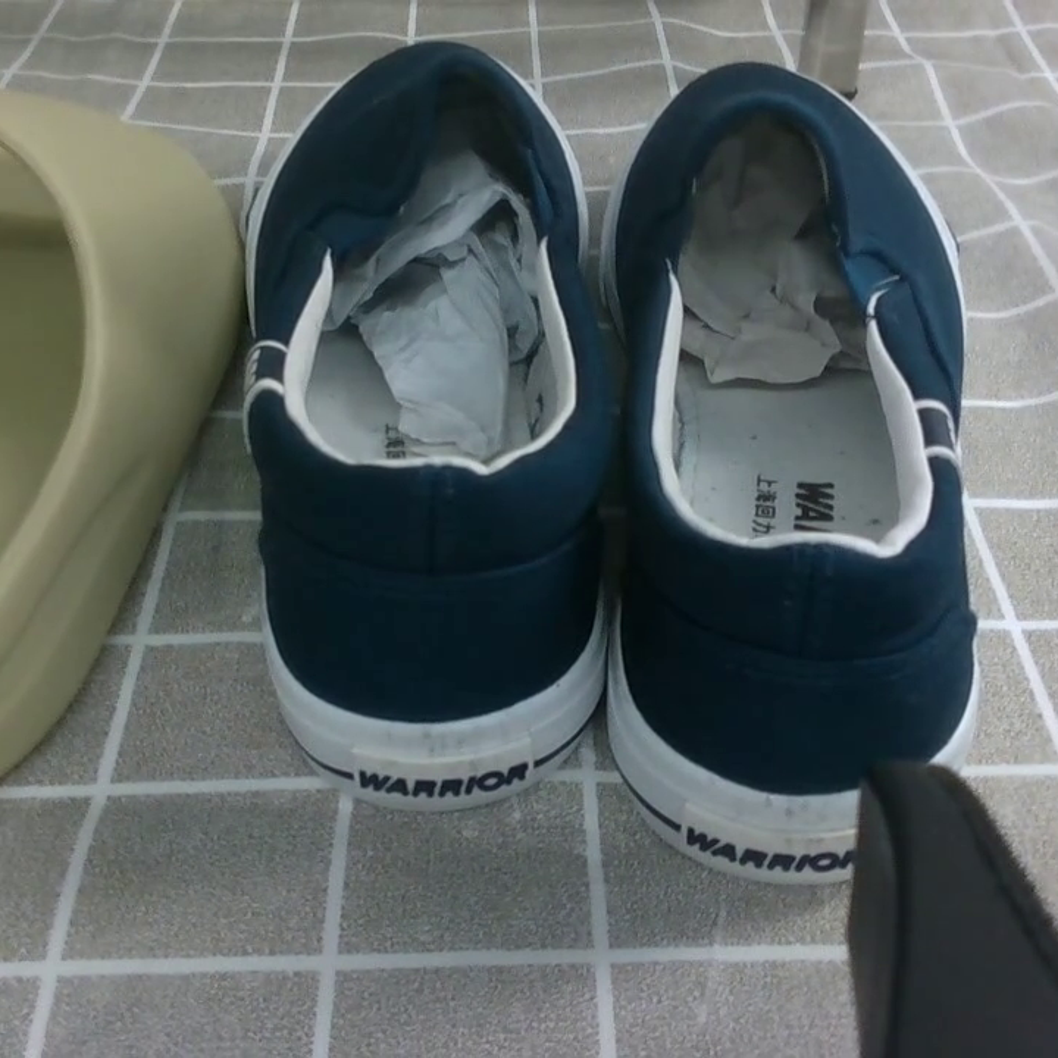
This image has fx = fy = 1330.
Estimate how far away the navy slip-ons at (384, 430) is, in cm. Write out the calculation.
Actual span ≈ 6.9 cm
Endpoints: (248, 444), (614, 408)
Span in pixels = sqrt((614 - 248)^2 + (444 - 408)^2) = 368 px
Depth = focal length * actual span / span in pixels = 1330 * 6.9 / 368 = 24.9 cm
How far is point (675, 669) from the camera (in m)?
0.241
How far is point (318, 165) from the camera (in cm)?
29.4
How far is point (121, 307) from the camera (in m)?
0.282
